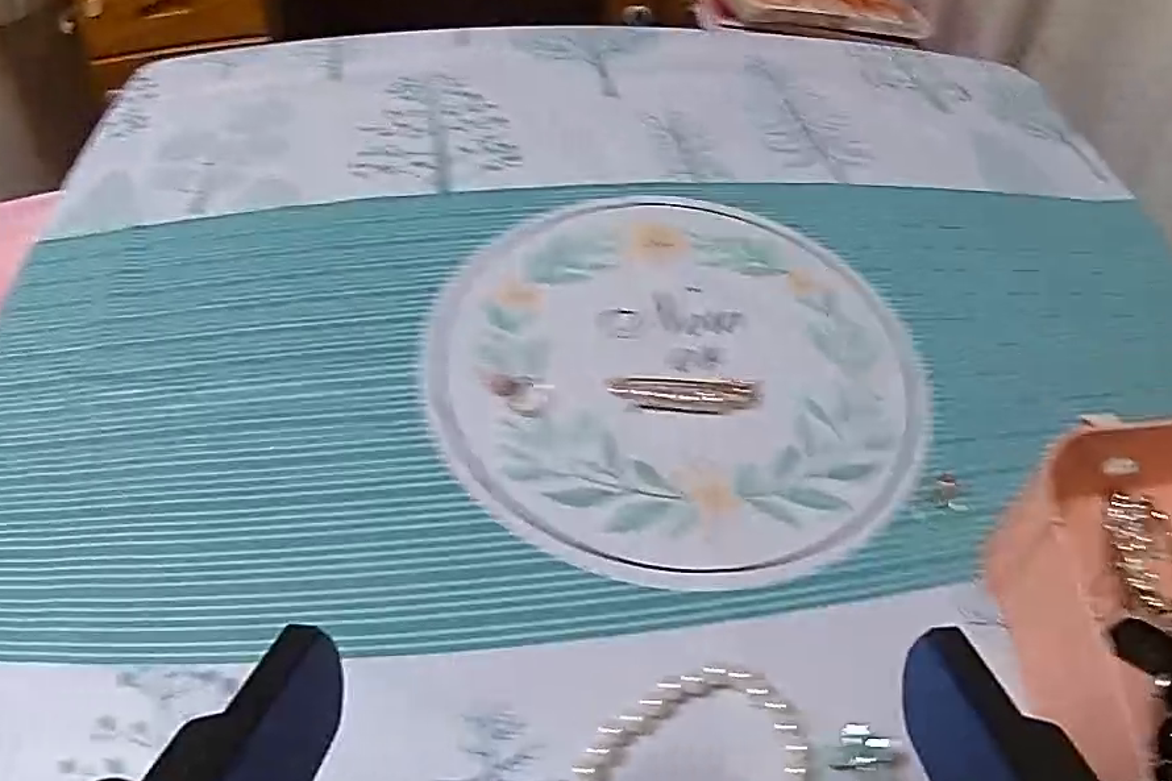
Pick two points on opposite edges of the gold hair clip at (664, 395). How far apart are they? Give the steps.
True size ≈ 5.8 cm
Edges: (611, 394), (760, 397)
Size in pixels = √((760 - 611)² + (397 - 394)²) = 149 px
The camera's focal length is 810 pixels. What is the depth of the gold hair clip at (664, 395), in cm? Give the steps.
Depth = focal length · true size / size in pixels = 810 · 5.8 / 149 = 31.5 cm
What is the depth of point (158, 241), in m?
0.34
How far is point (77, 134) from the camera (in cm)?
110.4
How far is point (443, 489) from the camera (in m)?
0.28
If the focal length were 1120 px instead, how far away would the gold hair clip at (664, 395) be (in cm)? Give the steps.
Depth = focal length · true size / size in pixels = 1120 · 5.8 / 149 = 43.6 cm
